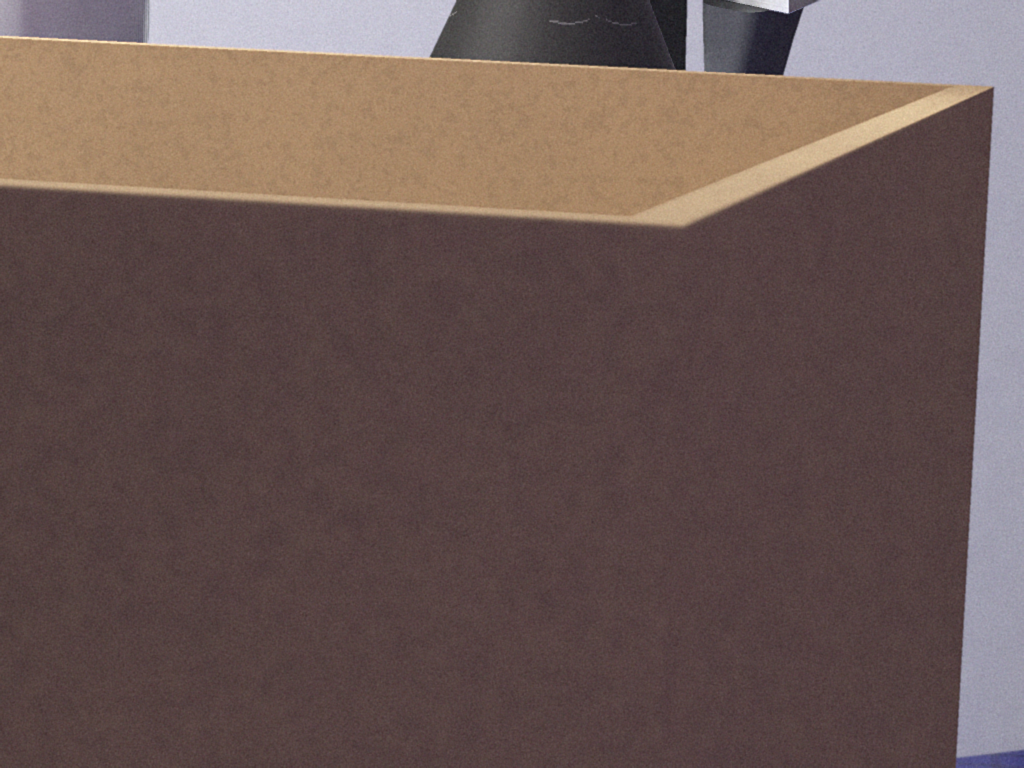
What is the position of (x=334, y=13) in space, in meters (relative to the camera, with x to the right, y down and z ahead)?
(-0.181, -0.379, 3.826)

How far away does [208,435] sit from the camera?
388mm

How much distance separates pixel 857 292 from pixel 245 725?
0.473 ft

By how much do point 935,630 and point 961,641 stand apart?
0.045 metres

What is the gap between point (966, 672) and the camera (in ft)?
14.443

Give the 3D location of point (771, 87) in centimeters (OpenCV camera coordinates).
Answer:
(4.6, -5.3, 66.6)

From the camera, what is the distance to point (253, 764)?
15.39 inches

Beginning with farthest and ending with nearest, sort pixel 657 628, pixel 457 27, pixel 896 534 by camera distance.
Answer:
pixel 457 27 → pixel 896 534 → pixel 657 628

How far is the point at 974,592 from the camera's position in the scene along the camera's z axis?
14.410 feet

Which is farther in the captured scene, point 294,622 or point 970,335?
point 970,335

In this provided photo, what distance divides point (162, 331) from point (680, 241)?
0.182 ft

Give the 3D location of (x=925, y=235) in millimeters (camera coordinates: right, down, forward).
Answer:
(64, -23, 577)

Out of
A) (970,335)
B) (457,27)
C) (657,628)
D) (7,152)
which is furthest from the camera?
(457,27)

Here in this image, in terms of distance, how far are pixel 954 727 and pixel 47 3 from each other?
23.4 cm

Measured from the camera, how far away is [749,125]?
66.7 cm

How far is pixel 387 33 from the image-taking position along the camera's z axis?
386.2 cm

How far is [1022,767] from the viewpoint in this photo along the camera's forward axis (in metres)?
4.375

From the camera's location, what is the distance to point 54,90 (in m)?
0.696

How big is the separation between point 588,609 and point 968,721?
13.404 ft

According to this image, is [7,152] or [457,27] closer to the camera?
[7,152]

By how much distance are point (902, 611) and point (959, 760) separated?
12.686 ft

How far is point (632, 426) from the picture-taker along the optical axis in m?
0.377
